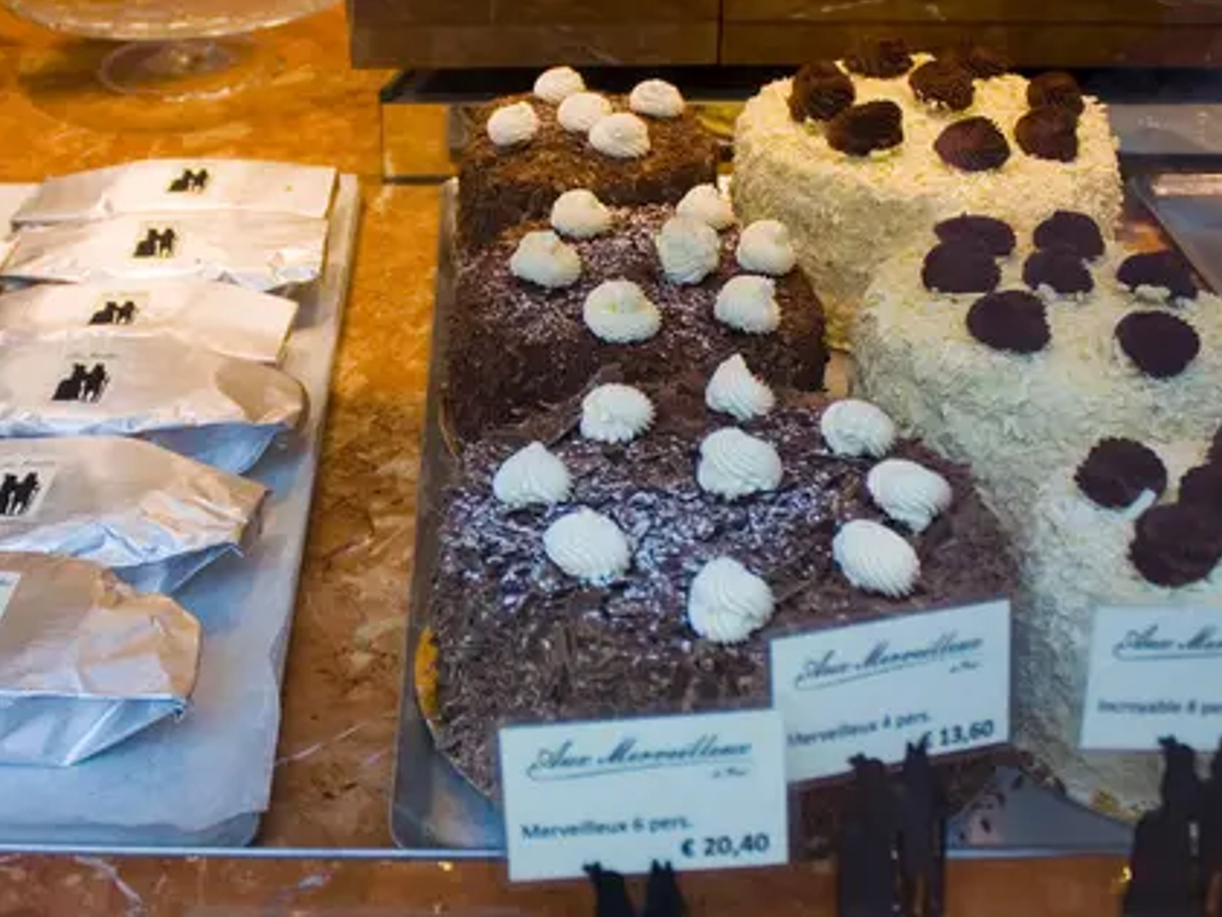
Report the depth value at the price tag at pixel column 645, row 793. Give it in cm. Round it.
89 cm, roughly.
Report the depth value at the cake on tray at pixel column 1203, row 561. Give it in cm. Round it.
93 cm, roughly.
Q: distance between the price tag at pixel column 645, row 793 and the cake on tray at pixel column 1203, row 561, in cm? Round it.
Roughly 24 cm in a straight line.
I'd like the real length of the price tag at pixel column 645, row 793, please. Give it in cm. Round it.
10 cm, roughly.
